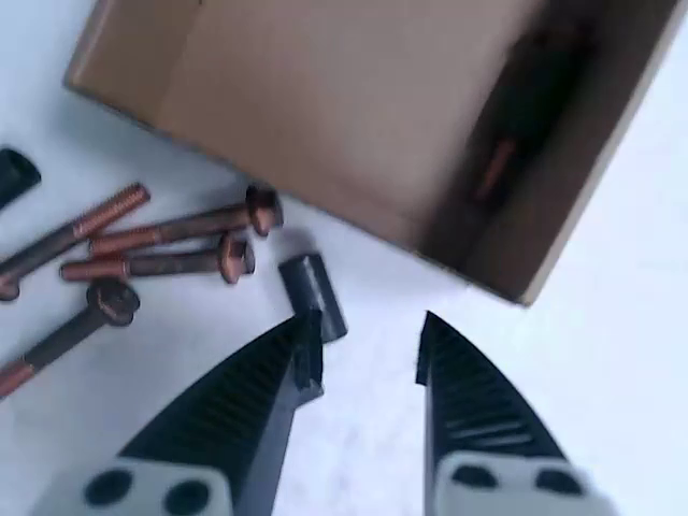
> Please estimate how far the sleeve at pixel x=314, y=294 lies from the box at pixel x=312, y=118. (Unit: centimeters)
Approximately 6.9 cm
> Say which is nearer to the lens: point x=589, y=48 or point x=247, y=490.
Point x=247, y=490
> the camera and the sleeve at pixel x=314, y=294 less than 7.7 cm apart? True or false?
False
